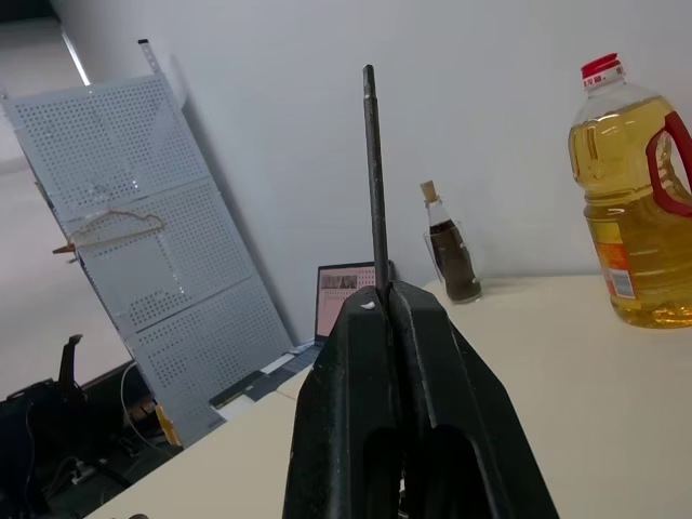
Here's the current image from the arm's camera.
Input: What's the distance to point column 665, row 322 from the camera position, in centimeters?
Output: 42 cm
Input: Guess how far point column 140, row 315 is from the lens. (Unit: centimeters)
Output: 140 cm
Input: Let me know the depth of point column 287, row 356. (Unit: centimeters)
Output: 127 cm
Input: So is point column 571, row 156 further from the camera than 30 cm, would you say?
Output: Yes
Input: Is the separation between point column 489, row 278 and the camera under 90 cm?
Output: Yes
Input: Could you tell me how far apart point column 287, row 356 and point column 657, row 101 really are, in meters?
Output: 1.09 m
